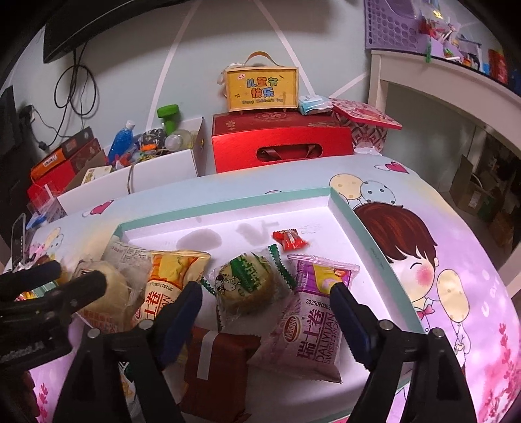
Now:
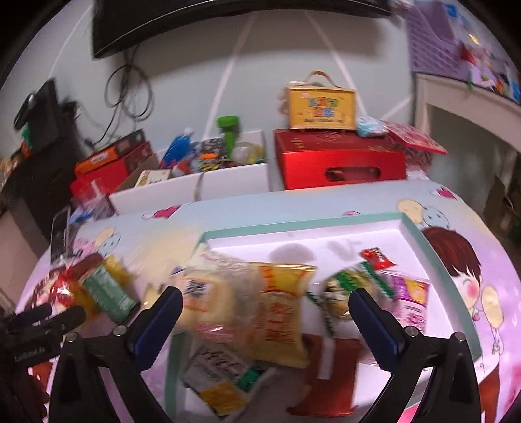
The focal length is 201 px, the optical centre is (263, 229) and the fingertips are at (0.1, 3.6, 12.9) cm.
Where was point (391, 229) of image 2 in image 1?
[319, 207]
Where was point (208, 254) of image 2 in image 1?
[117, 246]
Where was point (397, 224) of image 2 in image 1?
[327, 201]
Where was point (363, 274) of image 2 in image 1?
[260, 260]
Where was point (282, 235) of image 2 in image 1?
[192, 221]
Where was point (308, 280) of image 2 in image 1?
[202, 268]
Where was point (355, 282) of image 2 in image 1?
[250, 270]
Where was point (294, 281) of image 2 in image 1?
[179, 269]
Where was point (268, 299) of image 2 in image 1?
[148, 289]
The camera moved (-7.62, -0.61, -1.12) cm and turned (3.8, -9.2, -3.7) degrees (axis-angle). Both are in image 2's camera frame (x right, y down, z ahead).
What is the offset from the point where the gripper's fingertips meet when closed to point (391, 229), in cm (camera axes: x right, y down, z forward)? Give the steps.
Same point in image 1: (319, 207)
Lens distortion: too large to triangulate
Depth ~ 25.6 cm
Right of the camera ~ 19.1 cm
Down from the camera ~ 0.0 cm
Offset = (right, down, depth) - fingertips = (19.1, 0.0, 25.6) - (0.1, 3.6, 12.9) = (19.0, -3.6, 12.7) cm
Between the fingers? no
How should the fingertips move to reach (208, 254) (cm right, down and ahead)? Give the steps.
Same point in image 1: (117, 246)
Lens distortion: too large to triangulate
Depth ~ 22.0 cm
Right of the camera ~ -6.2 cm
Down from the camera ~ 2.8 cm
Offset = (right, down, depth) - fingertips = (-6.2, 2.8, 22.0) - (0.1, 3.6, 12.9) = (-6.3, -0.8, 9.1) cm
Between the fingers? no
